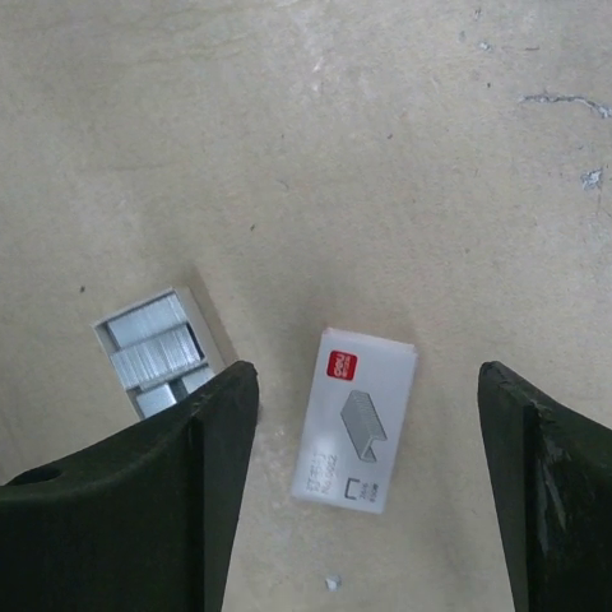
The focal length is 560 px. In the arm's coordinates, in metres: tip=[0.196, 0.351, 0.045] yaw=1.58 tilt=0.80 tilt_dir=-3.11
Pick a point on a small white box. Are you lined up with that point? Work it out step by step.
Small white box: pixel (365, 369)
Where the gripper would land if it went straight down: (370, 358)
Offset right in the image ≈ -0.001 m
Offset up in the image ≈ -0.003 m
Image right, in the arm's axes = (cos(yaw), sin(yaw)) = (cos(1.58), sin(1.58)) = (-0.009, 1.000)
Image up, in the arm's axes = (-sin(yaw), cos(yaw)) = (-1.000, -0.009)
Move = offset right * image right + offset up * image up = -0.001 * (-0.009, 1.000) + (-0.003) * (-1.000, -0.009) = (0.003, -0.001) m
Goal = tip + move = (0.196, 0.351) + (0.003, -0.001) = (0.199, 0.350) m
Distance to move = sqrt(0.003^2 + (-0.001)^2) = 0.003 m
Lined up (within 0.02 m)? 0.003 < 0.02, so yes
